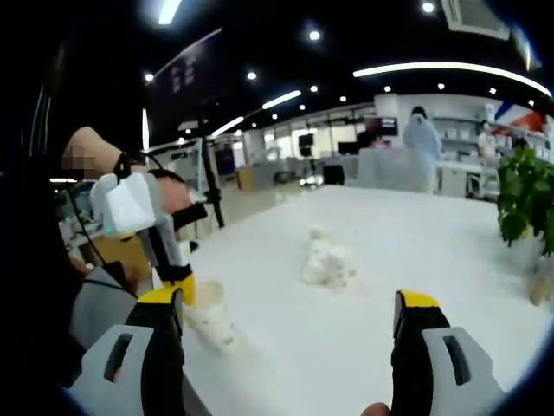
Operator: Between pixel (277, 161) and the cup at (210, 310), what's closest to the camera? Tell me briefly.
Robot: That's the cup at (210, 310).
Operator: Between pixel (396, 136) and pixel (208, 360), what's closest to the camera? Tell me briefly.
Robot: That's pixel (208, 360).
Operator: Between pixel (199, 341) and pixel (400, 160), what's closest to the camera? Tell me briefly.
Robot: That's pixel (199, 341).
